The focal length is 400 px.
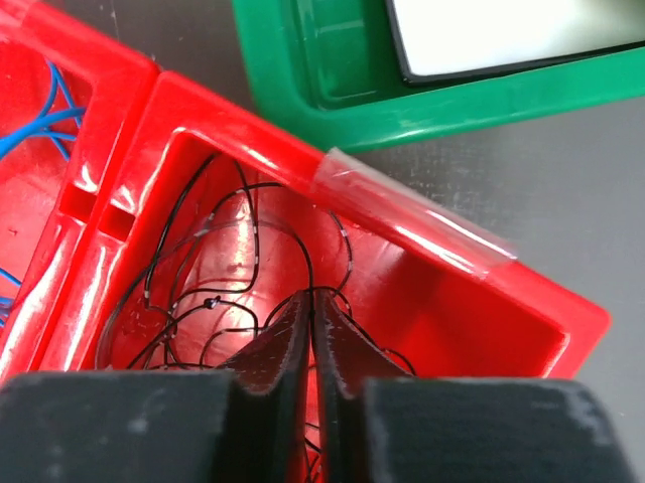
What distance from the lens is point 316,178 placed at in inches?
3.33

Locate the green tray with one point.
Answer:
(333, 82)

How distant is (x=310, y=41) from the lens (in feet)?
0.490

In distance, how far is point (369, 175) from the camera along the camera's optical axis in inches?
3.34

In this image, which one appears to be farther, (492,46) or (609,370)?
(609,370)

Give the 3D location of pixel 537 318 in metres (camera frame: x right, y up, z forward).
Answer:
(0.053, -0.018, 0.096)

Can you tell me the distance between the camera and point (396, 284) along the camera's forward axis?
0.558 ft

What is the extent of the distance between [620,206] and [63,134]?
231 mm

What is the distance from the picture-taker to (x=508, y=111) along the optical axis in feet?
0.325

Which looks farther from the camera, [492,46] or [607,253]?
[607,253]

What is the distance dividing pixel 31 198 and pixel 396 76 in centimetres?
15.5

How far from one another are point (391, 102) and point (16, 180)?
0.508ft

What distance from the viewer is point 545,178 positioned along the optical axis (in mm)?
165

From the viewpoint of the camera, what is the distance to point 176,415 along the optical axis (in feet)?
0.103

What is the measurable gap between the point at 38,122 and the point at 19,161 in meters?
0.028

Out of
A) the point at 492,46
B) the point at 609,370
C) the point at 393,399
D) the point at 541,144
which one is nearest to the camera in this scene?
the point at 393,399

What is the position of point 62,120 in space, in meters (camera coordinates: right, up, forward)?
(-0.098, 0.047, 0.148)

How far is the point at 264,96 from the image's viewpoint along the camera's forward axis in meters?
0.097

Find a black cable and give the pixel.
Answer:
(310,271)
